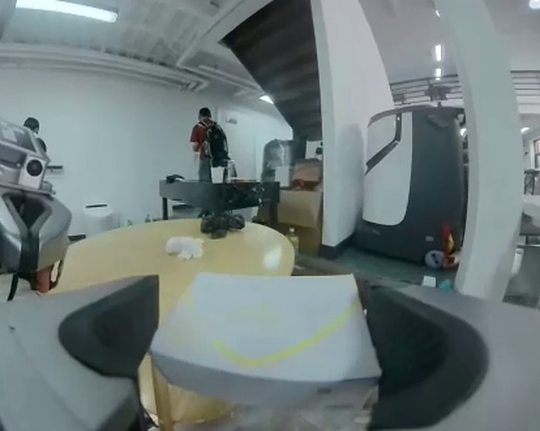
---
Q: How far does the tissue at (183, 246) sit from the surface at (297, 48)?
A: 2.52m.
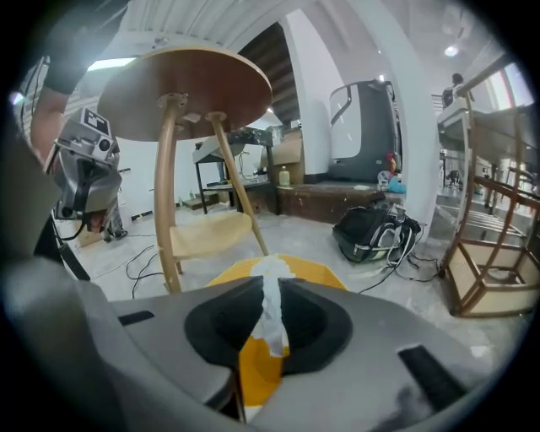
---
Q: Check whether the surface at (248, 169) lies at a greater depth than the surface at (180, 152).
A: Nope.
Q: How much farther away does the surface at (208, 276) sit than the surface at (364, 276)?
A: 0.12m.
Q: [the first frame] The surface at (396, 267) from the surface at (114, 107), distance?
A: 3.75m.
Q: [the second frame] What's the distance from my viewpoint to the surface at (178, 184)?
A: 2.57m.
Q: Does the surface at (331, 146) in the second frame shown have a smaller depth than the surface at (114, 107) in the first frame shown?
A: Yep.
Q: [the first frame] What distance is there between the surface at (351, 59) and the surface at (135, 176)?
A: 3.18m.
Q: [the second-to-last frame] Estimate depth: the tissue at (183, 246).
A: 0.40m.
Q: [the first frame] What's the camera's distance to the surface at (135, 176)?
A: 2.64m.
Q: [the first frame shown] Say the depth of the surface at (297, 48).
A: 1.85m.
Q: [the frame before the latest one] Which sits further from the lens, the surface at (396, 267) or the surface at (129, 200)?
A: The surface at (129, 200).
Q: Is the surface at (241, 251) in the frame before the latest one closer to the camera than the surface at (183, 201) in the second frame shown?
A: Yep.
